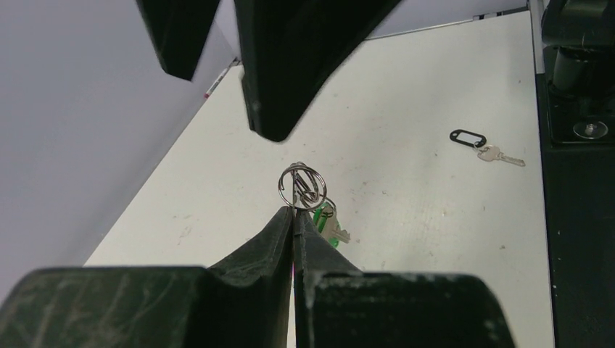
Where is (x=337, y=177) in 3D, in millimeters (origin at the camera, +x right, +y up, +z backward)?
(48, 1, -475)

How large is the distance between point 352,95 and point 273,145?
0.18m

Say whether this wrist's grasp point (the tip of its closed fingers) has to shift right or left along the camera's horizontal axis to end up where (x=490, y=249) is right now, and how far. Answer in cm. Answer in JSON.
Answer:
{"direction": "right", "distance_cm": 20.0}

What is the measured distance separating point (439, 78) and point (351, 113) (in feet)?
0.51

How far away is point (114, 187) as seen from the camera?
67.0cm

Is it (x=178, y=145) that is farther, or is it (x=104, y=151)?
(x=178, y=145)

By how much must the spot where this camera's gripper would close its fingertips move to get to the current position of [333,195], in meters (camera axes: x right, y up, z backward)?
(0.045, -0.008, -0.308)

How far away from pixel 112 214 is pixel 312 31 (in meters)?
0.72

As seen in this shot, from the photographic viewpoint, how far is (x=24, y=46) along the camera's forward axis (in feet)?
1.72

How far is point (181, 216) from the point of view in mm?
561

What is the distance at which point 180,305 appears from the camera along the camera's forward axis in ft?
0.10

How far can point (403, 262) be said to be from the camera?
35.6cm

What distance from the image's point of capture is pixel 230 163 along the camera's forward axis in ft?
1.98

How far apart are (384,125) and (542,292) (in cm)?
30.6

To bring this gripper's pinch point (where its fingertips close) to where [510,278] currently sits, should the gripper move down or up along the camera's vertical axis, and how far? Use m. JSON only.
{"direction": "down", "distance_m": 0.082}

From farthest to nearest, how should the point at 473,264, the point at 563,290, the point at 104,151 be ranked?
1. the point at 104,151
2. the point at 473,264
3. the point at 563,290

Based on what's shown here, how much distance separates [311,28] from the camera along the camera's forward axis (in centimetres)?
9.4

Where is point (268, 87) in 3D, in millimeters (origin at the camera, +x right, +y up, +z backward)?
(-11, 27, -94)

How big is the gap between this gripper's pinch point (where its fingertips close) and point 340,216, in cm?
28.6

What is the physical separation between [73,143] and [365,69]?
23.09 inches

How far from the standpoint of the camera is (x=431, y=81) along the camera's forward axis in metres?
0.53

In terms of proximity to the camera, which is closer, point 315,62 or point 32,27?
point 315,62

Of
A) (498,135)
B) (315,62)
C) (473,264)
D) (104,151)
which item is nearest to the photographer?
(315,62)

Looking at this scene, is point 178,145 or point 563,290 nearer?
point 563,290

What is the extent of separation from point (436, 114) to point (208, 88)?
2.098 ft

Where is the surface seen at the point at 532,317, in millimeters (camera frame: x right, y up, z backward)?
(204, -126, -279)

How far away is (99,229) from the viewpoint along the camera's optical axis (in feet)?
2.12
